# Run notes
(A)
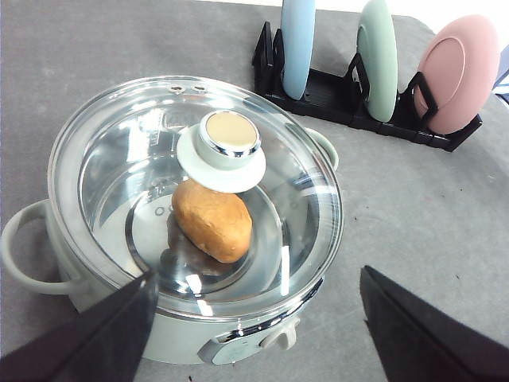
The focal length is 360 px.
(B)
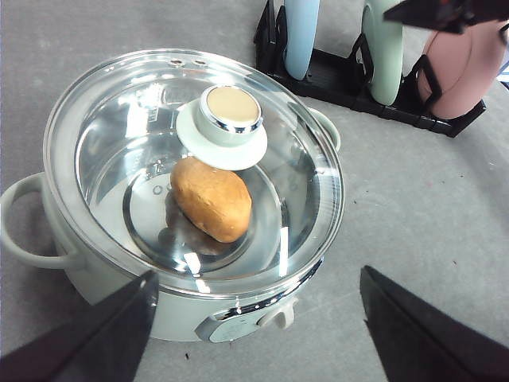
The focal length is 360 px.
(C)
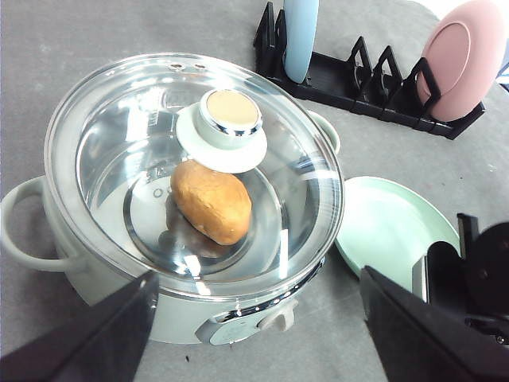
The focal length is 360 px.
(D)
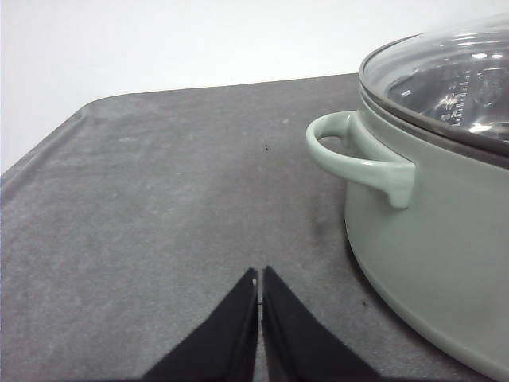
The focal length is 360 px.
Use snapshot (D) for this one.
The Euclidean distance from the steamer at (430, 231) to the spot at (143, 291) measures 217 mm.
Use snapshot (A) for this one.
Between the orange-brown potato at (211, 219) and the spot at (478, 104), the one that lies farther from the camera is the spot at (478, 104).
